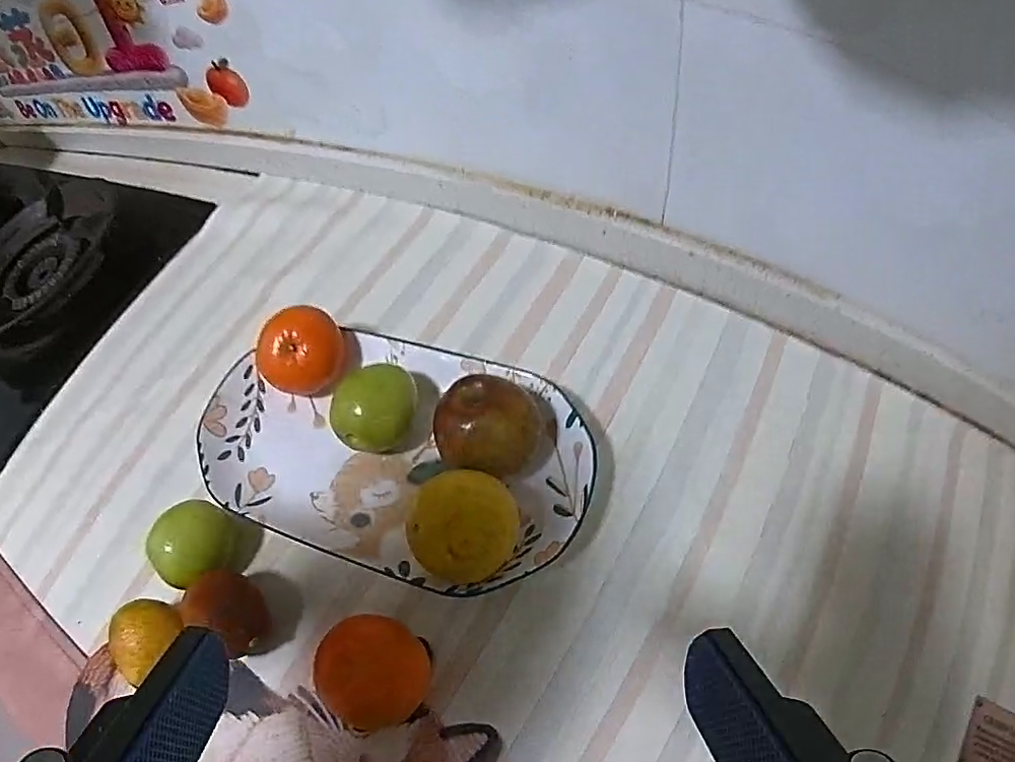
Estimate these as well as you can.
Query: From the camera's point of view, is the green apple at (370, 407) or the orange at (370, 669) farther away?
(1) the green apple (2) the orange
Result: (1) the green apple
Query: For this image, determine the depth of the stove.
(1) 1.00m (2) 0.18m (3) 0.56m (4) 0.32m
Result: (3) 0.56m
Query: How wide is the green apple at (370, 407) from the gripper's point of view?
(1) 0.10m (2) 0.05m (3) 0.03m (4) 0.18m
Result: (2) 0.05m
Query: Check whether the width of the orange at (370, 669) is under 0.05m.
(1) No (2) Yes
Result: (1) No
